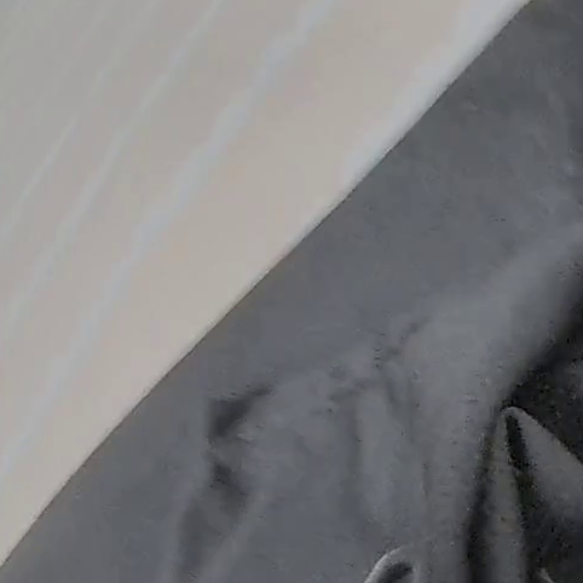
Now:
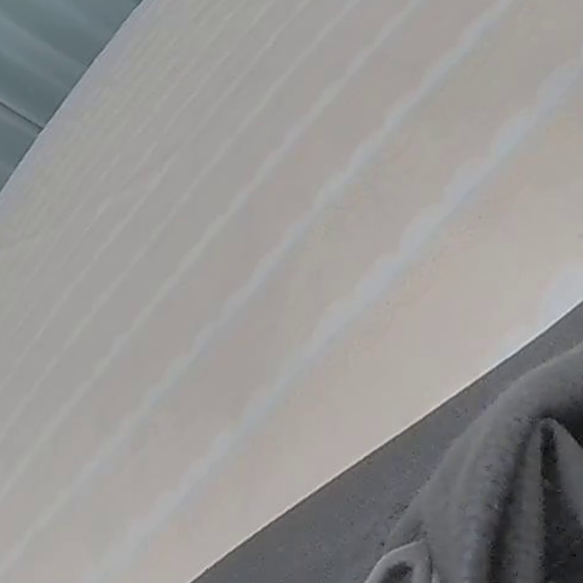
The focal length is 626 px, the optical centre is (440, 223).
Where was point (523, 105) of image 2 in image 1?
out of view
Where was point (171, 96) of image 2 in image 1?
[19, 36]
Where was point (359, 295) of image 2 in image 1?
[173, 193]
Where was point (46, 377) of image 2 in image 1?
out of view
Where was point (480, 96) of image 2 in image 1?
out of view
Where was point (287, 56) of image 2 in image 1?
out of view
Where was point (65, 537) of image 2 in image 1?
out of view
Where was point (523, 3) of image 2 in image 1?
out of view
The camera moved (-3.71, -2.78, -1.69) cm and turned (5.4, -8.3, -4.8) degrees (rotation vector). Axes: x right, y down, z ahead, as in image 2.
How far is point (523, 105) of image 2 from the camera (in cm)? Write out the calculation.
Match in image 1: out of view, so can't triangulate
Estimated depth ~ 26.9 cm
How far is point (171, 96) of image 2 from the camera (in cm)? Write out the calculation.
Match in image 1: (19, 36)
Lens distortion: too large to triangulate
Estimated depth ~ 62.6 cm
